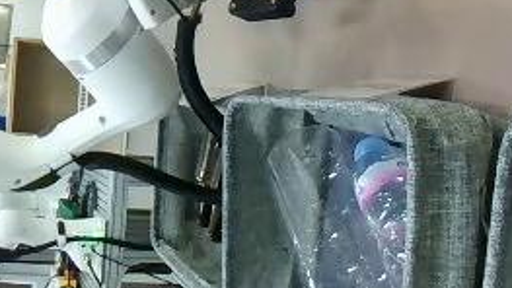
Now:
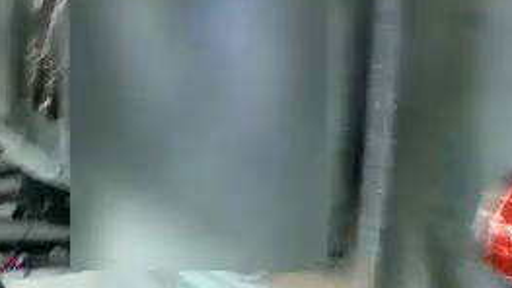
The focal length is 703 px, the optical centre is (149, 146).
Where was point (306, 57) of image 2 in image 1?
[426, 232]
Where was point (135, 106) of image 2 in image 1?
[289, 244]
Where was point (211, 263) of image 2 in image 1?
out of view
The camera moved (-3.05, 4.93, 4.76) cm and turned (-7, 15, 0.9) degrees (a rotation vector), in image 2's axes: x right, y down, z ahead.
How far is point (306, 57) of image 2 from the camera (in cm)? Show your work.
Same point in image 1: (426, 232)
Lens distortion: too large to triangulate
Depth ~ 38.7 cm
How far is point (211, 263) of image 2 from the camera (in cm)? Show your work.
Same point in image 1: out of view, so can't triangulate
Depth ~ 47.2 cm
